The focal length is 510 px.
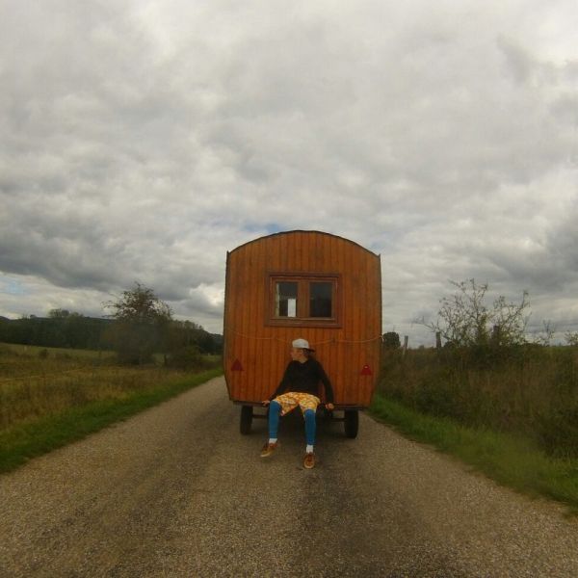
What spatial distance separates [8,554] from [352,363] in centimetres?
541

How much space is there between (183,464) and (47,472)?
5.02 ft

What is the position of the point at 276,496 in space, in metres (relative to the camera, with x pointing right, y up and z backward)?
(-0.12, -2.11, -5.13)

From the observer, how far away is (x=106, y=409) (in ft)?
35.3

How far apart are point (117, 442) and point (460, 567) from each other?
18.4 ft

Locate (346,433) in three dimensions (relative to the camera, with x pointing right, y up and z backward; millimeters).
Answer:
(991, -2490, -8742)

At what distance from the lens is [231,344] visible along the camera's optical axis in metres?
8.20

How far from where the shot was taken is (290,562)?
3.55m

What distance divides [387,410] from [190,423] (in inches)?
186

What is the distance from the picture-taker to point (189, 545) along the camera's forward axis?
12.4ft

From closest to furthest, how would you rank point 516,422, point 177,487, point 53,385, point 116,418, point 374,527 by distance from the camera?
point 374,527, point 177,487, point 516,422, point 116,418, point 53,385

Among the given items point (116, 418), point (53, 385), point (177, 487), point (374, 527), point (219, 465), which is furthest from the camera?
point (53, 385)

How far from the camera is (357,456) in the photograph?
23.7ft

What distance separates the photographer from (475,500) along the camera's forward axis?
5117 mm

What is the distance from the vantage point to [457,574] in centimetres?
340

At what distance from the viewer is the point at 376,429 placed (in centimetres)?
988

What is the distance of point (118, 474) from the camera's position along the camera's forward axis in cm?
572

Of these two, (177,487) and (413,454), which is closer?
(177,487)

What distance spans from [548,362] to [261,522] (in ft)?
32.7

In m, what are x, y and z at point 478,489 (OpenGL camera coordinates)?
(2.07, -2.19, -5.52)

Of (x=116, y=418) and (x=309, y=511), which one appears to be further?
(x=116, y=418)

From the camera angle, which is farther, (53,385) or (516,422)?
(53,385)

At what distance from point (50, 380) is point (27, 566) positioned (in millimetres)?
16441
